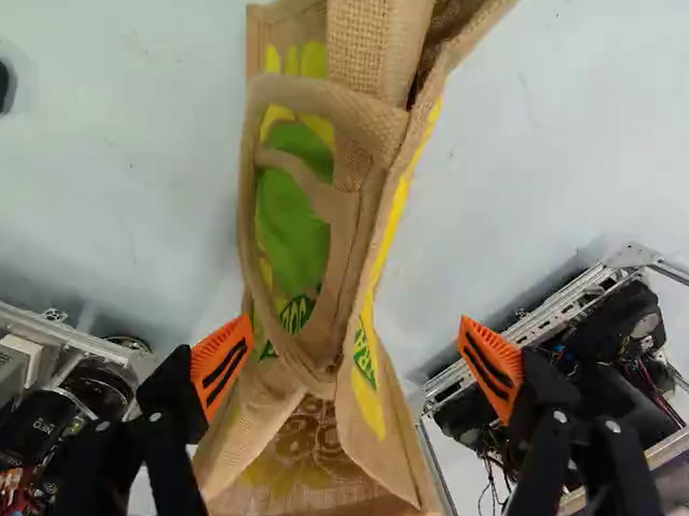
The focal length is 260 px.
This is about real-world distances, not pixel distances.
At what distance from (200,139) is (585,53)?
532 mm

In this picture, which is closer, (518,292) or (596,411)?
(596,411)

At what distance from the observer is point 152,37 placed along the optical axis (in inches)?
10.51

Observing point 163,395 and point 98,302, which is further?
point 98,302

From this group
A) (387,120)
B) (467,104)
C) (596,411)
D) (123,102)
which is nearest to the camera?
(387,120)

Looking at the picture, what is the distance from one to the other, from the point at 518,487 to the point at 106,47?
0.480 meters

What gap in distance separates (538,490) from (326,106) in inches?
6.11

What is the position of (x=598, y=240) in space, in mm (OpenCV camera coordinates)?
(491, -55, 512)

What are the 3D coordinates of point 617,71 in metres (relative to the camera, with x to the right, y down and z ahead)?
(0.389, -0.290, 0.364)

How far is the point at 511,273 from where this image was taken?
20.45 inches

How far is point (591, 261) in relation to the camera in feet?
1.761

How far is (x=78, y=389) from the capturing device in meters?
0.334

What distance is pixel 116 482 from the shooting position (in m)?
0.096

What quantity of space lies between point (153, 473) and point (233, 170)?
1.114ft

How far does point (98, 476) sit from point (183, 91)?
0.365m

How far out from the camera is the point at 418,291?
19.82 inches

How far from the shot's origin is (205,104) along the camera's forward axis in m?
0.304

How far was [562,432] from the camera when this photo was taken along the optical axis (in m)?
0.097

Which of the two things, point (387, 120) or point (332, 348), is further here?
point (332, 348)

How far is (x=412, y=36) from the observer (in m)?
0.095

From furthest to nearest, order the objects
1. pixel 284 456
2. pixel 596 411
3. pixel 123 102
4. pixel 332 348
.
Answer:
pixel 596 411
pixel 123 102
pixel 284 456
pixel 332 348

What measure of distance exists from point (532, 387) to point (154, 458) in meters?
0.151

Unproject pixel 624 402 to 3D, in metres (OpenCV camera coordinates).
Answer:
(0.447, 0.224, 0.411)
